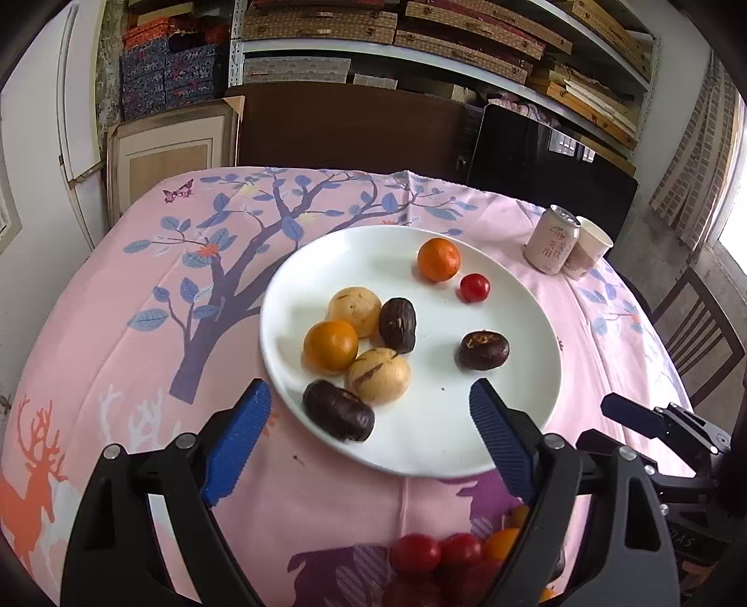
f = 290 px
Advising a photographer using on-camera flash on two matching objects: which risks being overexposed, the small red tomato near (474, 287) or the pale tan fruit near (379, 376)? Return JSON.
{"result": "the pale tan fruit"}
If the small red tomato near (474, 287) started tipping sideways toward the yellow-orange fruit near (330, 345), which side of the small red tomato near (474, 287), right or left as the camera sees it, would need a brace? Return JSON.
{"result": "left"}
If the yellow-orange fruit near (330, 345) is nudged a bit to the left in the camera view, does the horizontal gap between it and the separate dark brown fruit near (483, 350) shrink? Return JSON.
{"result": "no"}
